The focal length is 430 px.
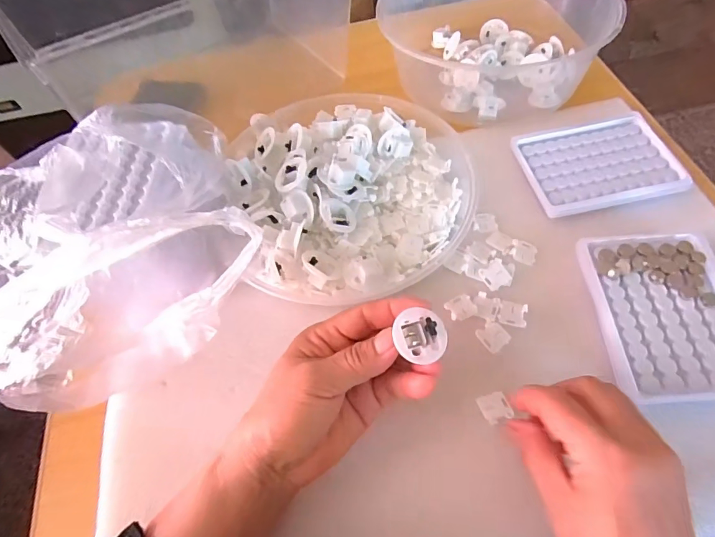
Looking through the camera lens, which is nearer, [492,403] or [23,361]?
[23,361]

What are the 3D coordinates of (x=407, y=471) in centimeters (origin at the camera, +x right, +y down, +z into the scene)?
(3.5, 13.8, 29.3)

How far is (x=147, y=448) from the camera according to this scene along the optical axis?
313 millimetres

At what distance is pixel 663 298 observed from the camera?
1.015ft

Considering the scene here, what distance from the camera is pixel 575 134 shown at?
0.41 m

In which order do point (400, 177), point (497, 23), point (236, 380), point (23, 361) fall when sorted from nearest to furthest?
1. point (23, 361)
2. point (236, 380)
3. point (400, 177)
4. point (497, 23)

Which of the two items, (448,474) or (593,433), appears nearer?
(593,433)

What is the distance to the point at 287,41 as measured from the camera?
578 mm

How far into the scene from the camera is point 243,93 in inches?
20.78

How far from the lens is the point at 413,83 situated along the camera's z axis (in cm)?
49.0

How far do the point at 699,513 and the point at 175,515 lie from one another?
0.31 meters

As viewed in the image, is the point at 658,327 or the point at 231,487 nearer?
the point at 231,487

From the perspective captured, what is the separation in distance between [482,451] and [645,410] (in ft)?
0.36

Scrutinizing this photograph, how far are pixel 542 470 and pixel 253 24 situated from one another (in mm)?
617

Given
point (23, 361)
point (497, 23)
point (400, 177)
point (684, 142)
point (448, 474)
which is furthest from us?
point (684, 142)

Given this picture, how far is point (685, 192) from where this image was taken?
36.1 centimetres

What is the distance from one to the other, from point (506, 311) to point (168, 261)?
250 millimetres

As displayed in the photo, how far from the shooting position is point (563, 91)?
0.45m

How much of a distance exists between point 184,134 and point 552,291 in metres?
0.32

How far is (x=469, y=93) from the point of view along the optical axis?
453 mm

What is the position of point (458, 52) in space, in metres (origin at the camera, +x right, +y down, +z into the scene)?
(0.118, -0.250, 0.494)

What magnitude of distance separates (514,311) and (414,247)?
0.09 metres

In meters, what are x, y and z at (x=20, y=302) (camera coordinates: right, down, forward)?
(-0.176, 0.018, 0.234)
